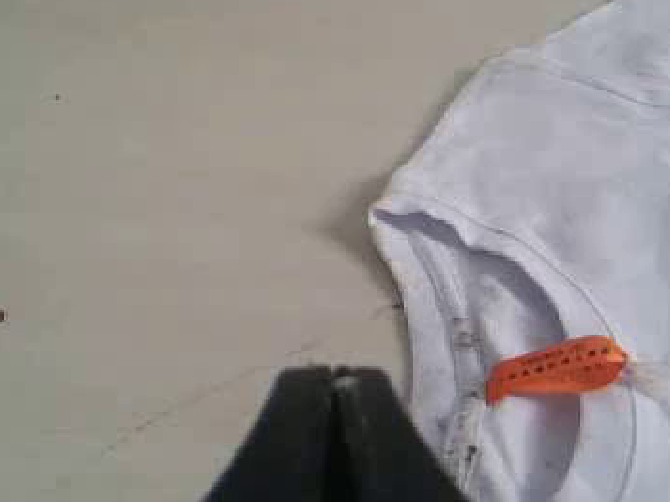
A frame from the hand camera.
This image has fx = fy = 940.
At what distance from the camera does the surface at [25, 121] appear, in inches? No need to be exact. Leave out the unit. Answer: 19
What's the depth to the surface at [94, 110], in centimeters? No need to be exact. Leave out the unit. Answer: 50
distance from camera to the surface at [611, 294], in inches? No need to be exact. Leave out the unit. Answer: 15
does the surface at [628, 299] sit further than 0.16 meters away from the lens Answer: yes
